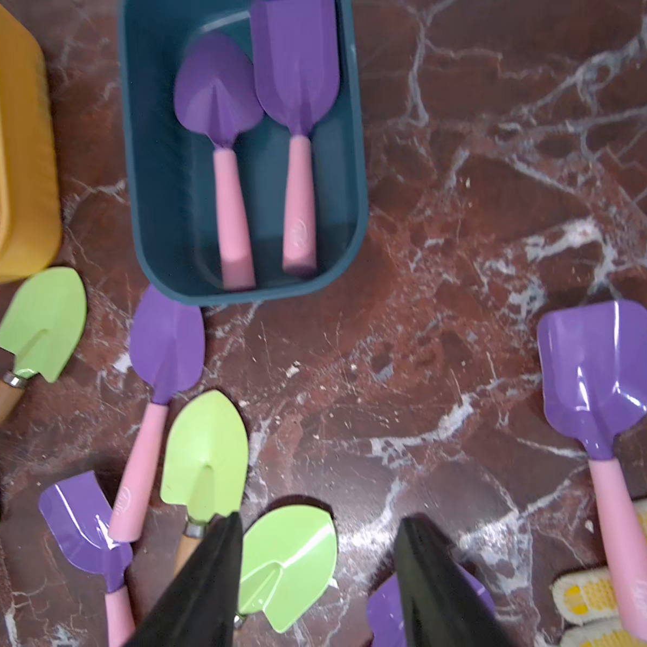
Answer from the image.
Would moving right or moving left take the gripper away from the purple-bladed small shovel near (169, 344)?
Right.
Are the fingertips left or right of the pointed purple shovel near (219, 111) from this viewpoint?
Right.
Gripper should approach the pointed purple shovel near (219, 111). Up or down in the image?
Up.
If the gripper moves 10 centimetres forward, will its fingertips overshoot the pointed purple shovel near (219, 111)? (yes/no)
No.
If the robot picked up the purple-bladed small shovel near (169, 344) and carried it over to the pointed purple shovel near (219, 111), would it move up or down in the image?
Up.
